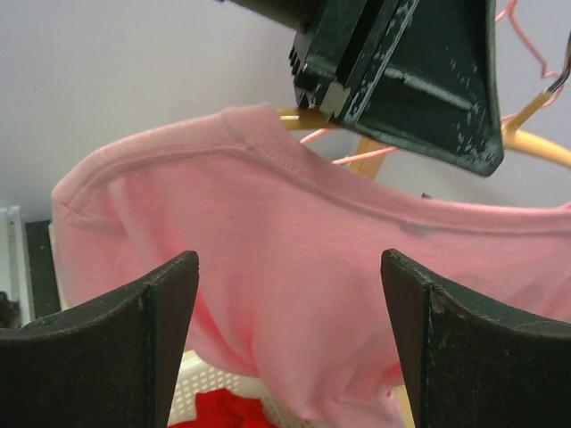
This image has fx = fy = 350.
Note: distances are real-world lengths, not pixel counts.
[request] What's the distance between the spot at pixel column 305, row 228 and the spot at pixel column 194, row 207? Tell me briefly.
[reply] Estimated: 0.060 meters.
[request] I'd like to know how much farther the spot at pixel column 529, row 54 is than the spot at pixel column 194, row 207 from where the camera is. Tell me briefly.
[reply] Around 0.372 meters deeper.
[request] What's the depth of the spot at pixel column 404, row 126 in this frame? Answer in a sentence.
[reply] I'd estimate 0.138 meters.
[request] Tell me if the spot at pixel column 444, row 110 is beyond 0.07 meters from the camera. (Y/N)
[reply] Y
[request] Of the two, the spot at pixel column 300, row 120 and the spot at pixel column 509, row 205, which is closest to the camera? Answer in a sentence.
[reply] It's the spot at pixel column 300, row 120.
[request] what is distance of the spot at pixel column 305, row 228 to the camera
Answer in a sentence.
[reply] The depth is 0.190 meters.
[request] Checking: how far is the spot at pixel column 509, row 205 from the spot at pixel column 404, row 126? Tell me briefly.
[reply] Somewhere around 0.603 meters.
